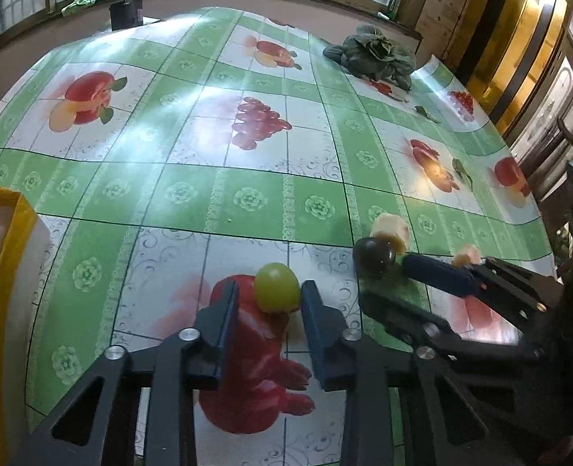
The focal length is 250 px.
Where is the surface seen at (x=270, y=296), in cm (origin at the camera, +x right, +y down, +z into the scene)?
(-0.7, 2.9, 11.4)

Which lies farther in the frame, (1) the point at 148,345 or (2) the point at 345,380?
(1) the point at 148,345

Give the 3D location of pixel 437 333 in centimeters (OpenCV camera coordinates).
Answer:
(6.7, 4.3, 8.9)

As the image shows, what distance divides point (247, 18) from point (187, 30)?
0.153 m

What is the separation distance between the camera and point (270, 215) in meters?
0.167

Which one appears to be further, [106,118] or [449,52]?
[449,52]

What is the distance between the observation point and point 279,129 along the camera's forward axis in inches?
8.77

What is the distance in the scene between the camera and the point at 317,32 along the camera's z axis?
0.922 metres

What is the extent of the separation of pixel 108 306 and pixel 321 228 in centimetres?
14.5

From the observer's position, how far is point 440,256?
18.7 cm

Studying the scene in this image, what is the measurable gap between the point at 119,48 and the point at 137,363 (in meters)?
0.346

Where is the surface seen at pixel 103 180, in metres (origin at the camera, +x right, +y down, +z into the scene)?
(-0.140, -0.041, 0.153)

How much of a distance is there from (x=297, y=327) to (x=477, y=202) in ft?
0.930

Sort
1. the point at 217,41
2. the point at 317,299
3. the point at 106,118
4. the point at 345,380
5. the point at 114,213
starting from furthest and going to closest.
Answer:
the point at 217,41
the point at 106,118
the point at 114,213
the point at 317,299
the point at 345,380

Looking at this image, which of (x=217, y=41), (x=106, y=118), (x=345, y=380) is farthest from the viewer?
(x=217, y=41)

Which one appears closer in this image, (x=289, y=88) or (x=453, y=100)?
(x=289, y=88)

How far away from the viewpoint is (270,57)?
1.035ft

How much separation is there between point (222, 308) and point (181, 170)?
122mm

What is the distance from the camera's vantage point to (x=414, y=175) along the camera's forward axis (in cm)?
23.7

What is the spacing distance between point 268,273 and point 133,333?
8.1 cm

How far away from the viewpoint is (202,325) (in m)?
0.085

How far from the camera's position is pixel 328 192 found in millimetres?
191

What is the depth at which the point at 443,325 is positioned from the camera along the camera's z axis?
3.65 inches
